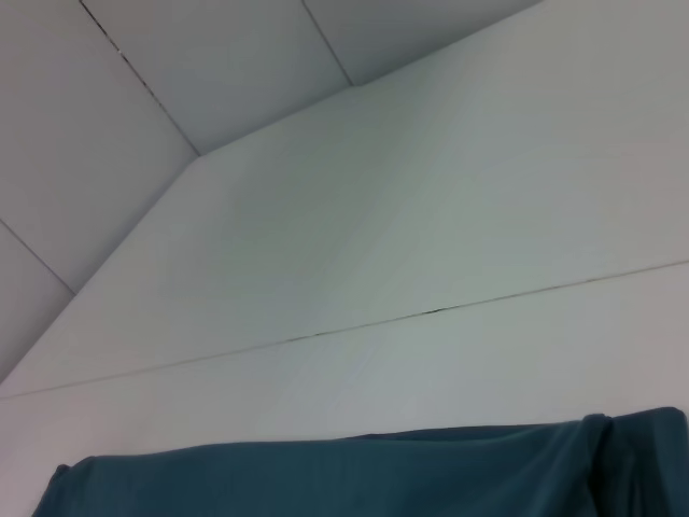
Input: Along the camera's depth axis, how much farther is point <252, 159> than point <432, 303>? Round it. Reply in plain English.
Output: Compared with point <432, 303>, point <252, 159> is farther from the lens by 57 cm.
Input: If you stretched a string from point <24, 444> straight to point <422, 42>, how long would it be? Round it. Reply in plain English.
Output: In the real scene, point <24, 444> and point <422, 42> are separated by 74 cm, point to point.
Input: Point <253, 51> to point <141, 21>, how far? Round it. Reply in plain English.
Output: The vector from point <253, 51> to point <141, 21> has a length of 20 cm.
